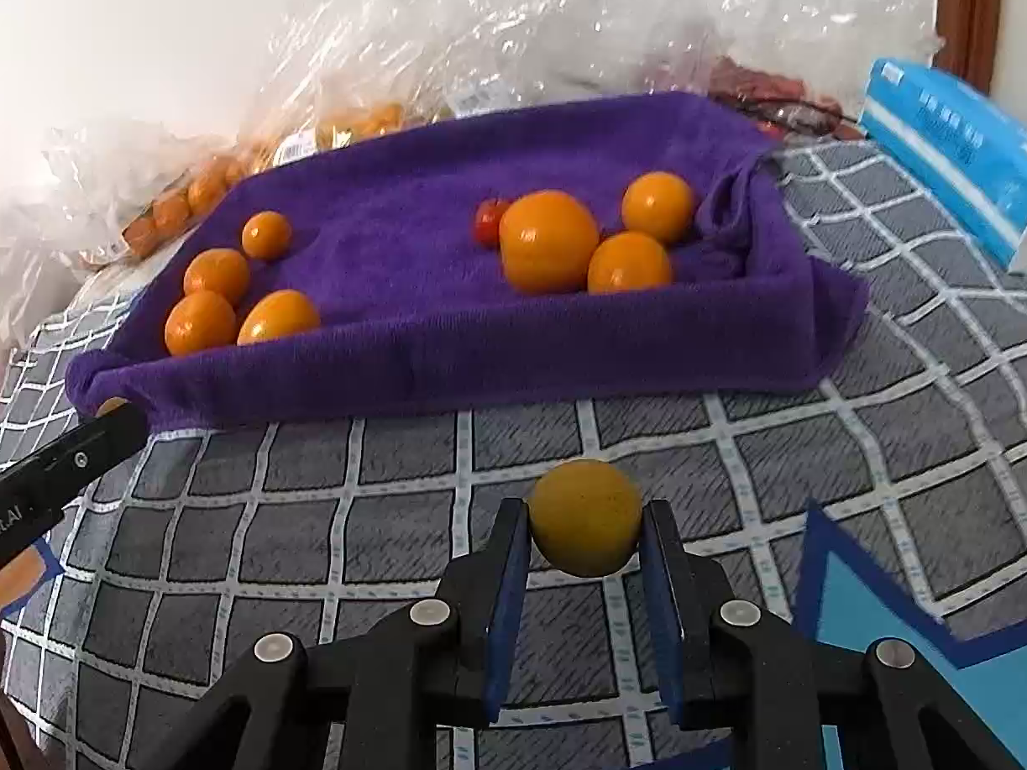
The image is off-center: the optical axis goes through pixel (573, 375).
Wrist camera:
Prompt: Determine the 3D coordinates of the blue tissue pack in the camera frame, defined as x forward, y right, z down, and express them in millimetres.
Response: [173, 205, -92]

